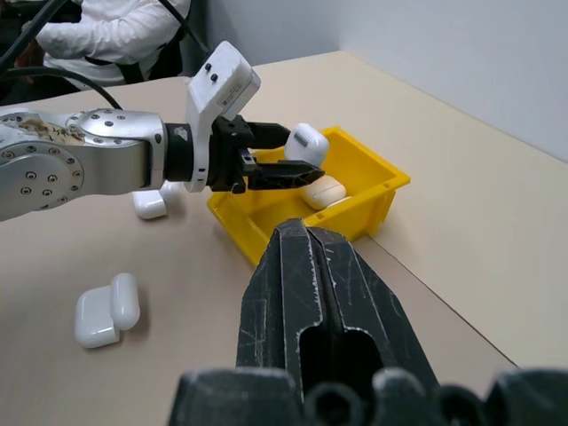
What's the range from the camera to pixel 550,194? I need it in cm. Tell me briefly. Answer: The distance between the lens and pixel 550,194 is 47.9 cm.
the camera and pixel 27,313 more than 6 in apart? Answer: yes
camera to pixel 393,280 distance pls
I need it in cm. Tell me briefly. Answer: Along the camera's viewing axis, pixel 393,280 is 35.0 cm out.
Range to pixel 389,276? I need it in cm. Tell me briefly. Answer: Looking through the camera, pixel 389,276 is about 35.2 cm away.
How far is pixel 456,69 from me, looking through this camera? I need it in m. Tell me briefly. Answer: From the viewpoint of this photo, pixel 456,69 is 0.608 m away.
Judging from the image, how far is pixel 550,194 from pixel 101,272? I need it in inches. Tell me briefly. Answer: The 3D distance between pixel 550,194 and pixel 101,272 comes to 22.3 in.
